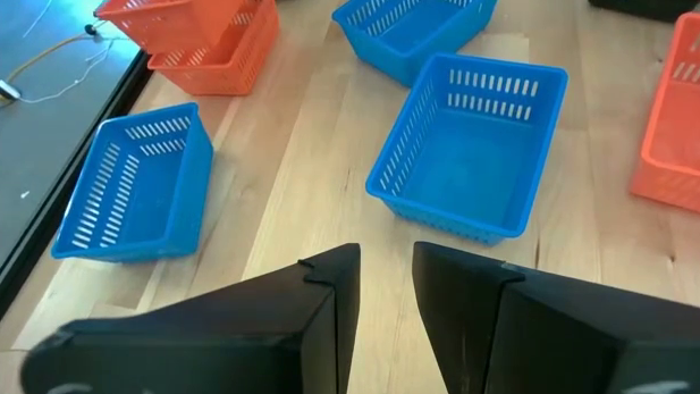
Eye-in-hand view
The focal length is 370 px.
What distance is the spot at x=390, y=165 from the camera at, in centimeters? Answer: About 30.7 cm
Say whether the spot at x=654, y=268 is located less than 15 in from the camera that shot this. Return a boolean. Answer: True
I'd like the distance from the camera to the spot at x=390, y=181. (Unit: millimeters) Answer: About 312 mm
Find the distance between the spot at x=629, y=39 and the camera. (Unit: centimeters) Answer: About 38.1 cm
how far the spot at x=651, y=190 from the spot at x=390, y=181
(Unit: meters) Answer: About 0.201 m
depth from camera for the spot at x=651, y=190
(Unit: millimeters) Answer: About 280 mm
